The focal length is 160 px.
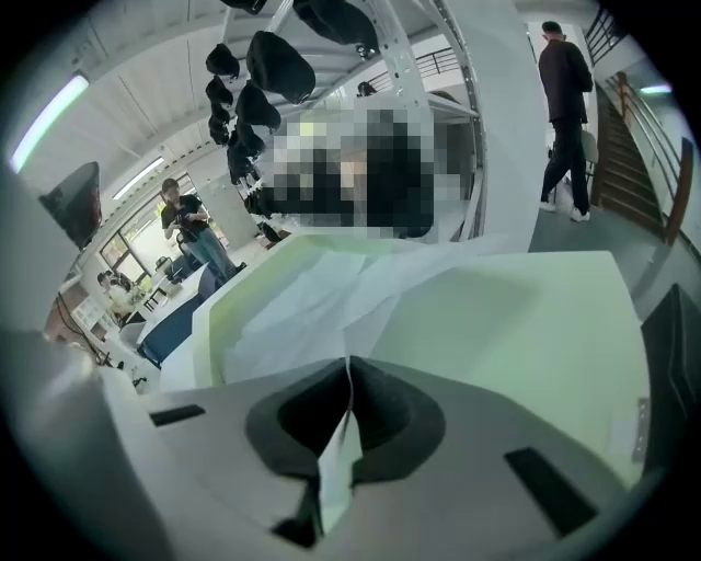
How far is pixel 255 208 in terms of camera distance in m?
1.28

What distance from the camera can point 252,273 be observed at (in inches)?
11.39

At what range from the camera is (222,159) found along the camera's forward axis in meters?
2.88

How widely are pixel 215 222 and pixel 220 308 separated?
4.47m

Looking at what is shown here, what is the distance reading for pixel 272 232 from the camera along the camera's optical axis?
5.312 feet

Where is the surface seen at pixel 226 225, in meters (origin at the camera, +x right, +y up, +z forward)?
(-3.029, 1.275, 3.390)

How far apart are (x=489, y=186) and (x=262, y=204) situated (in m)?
1.21

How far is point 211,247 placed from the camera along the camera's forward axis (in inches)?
54.91

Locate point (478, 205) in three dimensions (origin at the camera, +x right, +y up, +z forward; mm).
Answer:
(565, 316, 584)

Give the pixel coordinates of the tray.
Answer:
[209, 330]

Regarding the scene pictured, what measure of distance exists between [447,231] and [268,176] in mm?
952

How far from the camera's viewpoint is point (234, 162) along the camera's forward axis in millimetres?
899

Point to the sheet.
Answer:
(318, 296)

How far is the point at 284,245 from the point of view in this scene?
0.33m

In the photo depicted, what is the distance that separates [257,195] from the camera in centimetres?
120.4
